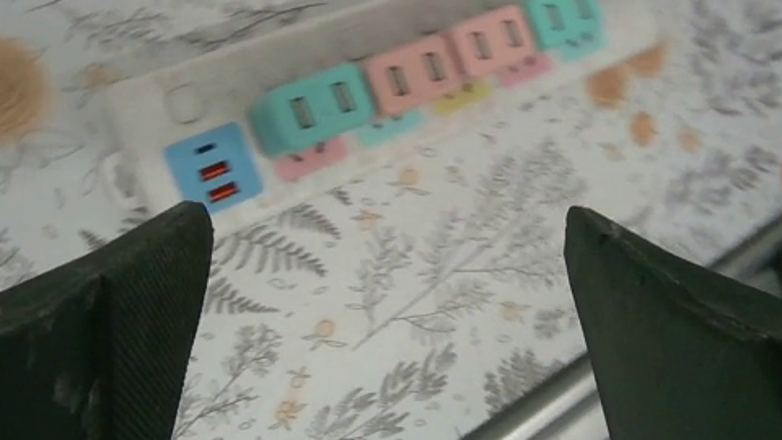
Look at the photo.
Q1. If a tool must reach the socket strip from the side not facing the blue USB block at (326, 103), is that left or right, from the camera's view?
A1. left

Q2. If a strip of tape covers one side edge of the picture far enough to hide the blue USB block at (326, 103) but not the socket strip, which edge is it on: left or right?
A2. right

